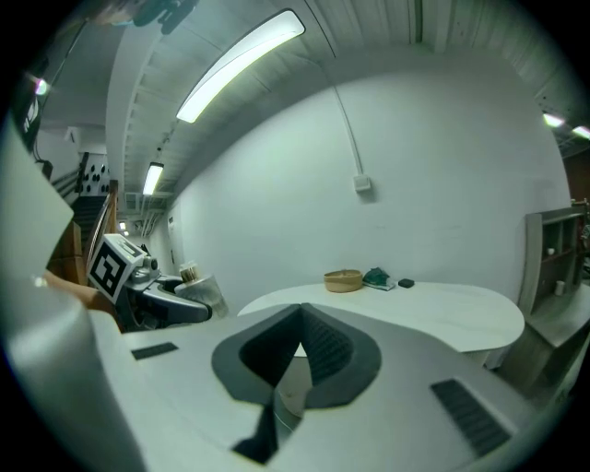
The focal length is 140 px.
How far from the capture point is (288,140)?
98.2 cm

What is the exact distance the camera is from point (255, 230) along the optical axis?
1.19 meters

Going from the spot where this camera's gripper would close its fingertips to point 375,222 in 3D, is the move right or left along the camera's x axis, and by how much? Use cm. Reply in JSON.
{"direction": "right", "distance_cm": 46.1}

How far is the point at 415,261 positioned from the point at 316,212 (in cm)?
66.7

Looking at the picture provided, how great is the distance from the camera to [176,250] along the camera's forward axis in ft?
8.22

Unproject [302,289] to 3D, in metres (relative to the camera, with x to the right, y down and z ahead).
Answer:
(0.040, 0.351, 0.860)

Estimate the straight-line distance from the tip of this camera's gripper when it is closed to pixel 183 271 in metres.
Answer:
0.18

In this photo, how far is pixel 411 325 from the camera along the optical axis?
33.1cm

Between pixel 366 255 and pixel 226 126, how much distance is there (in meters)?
2.12

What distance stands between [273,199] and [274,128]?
2.144ft

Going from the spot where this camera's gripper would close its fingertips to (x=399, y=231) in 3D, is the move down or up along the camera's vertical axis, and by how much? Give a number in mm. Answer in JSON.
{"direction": "up", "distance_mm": 67}

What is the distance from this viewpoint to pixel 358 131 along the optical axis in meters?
0.73

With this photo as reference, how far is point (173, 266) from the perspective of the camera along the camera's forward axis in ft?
9.08

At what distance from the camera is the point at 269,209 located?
1101mm

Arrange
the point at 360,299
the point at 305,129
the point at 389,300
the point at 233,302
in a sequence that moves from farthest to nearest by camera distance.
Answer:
the point at 233,302
the point at 305,129
the point at 360,299
the point at 389,300

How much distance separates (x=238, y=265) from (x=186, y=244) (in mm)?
1567

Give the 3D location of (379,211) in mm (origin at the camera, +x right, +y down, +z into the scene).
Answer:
(472, -131, 723)

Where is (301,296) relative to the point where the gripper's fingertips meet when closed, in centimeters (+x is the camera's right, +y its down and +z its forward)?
(3.7, 29.6, 63.8)

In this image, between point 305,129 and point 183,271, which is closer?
point 183,271

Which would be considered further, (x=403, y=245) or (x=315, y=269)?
(x=315, y=269)

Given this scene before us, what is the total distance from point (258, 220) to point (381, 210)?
925mm

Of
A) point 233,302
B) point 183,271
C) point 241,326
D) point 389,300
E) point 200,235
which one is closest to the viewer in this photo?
point 241,326

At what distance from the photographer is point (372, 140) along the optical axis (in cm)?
69.6

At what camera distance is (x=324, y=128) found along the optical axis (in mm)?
836

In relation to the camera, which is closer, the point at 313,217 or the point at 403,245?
the point at 403,245

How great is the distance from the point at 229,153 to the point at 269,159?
67.9cm

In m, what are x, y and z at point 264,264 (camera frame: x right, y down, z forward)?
(-0.280, 0.256, 1.169)
